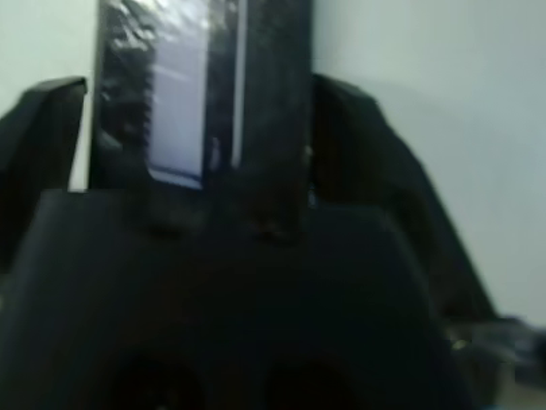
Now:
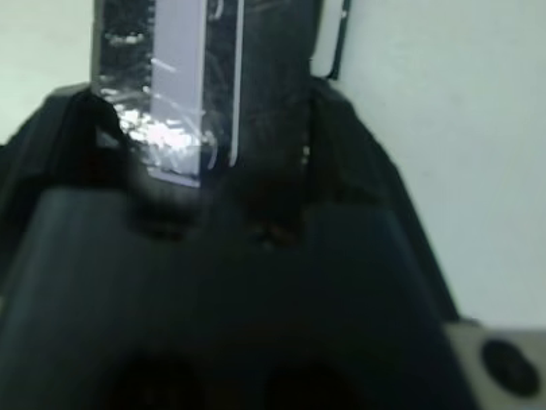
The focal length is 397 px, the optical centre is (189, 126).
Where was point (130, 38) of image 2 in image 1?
moved
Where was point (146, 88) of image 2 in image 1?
moved
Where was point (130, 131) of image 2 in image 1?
moved
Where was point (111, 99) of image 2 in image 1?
moved
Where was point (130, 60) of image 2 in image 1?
moved
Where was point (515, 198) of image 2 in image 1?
out of view
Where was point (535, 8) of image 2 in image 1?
out of view
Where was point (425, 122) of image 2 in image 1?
out of view
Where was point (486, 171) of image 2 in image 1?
out of view
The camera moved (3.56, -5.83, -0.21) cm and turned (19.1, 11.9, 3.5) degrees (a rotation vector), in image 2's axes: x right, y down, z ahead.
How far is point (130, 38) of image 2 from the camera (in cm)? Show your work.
Same point in image 1: it moved, so can't triangulate
Depth by eye ≈ 9.6 cm
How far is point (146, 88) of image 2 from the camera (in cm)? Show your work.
Same point in image 1: it moved, so can't triangulate
Depth by eye ≈ 9.4 cm
